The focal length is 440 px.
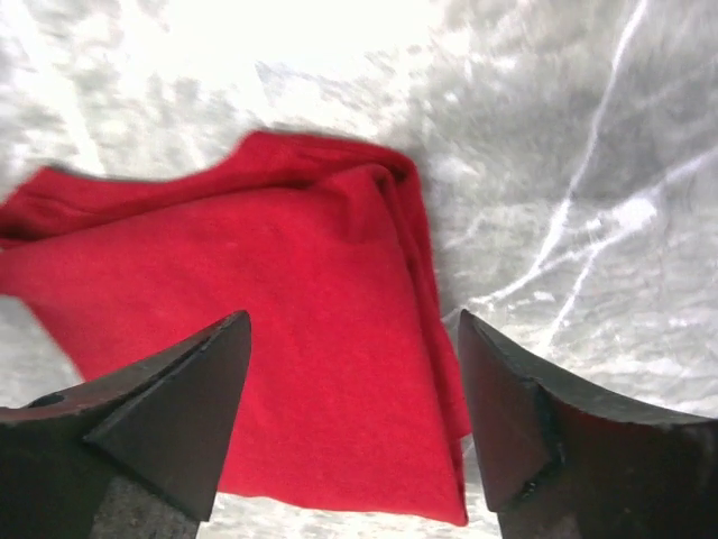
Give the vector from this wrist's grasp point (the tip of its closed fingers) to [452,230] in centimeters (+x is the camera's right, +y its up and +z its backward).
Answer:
(4.4, 3.5, -5.1)

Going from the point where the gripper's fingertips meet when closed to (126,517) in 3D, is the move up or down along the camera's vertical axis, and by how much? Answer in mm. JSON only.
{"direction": "down", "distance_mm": 26}

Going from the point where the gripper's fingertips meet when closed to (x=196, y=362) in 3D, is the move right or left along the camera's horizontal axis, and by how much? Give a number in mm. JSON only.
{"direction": "left", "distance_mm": 35}

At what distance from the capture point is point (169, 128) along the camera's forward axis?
0.21 m

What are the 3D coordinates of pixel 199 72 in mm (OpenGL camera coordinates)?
(-74, 86, -193)

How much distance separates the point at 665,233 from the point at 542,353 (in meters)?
0.08

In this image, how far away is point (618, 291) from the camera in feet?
0.64

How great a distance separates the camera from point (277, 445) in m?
0.27

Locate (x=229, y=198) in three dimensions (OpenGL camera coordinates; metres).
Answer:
(-0.064, 0.032, -0.203)

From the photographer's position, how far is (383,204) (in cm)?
18.5

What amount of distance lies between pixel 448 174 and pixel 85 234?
0.18 meters

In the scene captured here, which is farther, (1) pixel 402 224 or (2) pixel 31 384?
(2) pixel 31 384

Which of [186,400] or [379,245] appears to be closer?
[186,400]

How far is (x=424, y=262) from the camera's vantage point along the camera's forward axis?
0.673ft

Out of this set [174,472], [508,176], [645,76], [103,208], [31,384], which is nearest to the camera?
[174,472]

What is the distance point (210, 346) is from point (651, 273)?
178 millimetres

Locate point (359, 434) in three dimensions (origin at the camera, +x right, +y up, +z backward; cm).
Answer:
(-0.5, -9.5, -25.1)

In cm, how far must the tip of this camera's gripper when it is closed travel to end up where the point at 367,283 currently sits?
5.4

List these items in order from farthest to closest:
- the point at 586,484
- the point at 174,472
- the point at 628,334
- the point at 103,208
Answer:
the point at 103,208 → the point at 628,334 → the point at 174,472 → the point at 586,484

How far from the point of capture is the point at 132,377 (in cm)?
8.9

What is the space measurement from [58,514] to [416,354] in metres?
0.17

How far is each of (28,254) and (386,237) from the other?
0.637ft

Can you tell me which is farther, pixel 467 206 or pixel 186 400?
pixel 467 206

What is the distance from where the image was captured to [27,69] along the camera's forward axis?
0.21m

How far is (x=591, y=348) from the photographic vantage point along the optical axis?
0.700ft

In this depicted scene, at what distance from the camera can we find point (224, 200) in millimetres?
203

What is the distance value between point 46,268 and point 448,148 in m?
0.21
